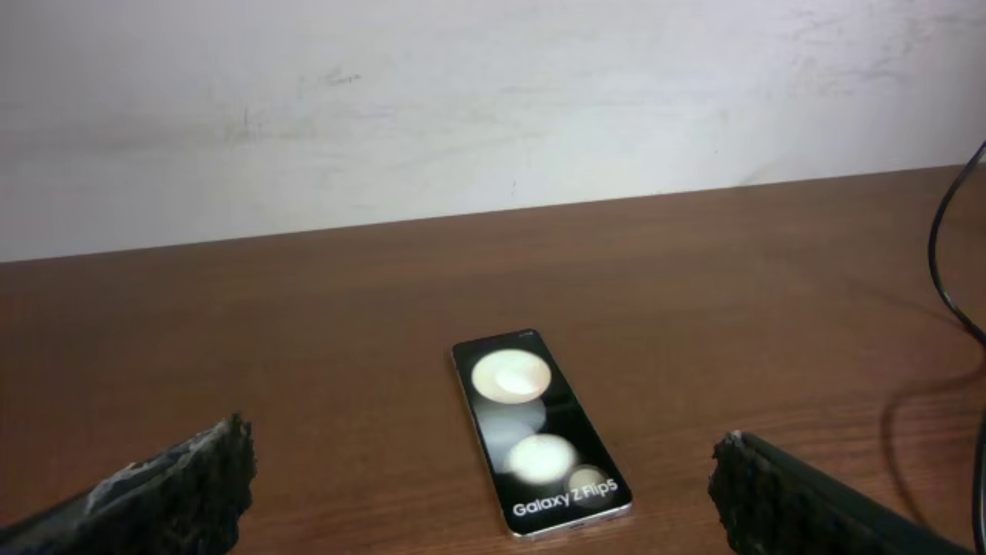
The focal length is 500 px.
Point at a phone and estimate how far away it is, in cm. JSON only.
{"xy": [563, 491], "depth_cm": 27.4}
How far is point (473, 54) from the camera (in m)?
0.54
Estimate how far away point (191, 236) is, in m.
0.59
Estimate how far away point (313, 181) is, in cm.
57.7
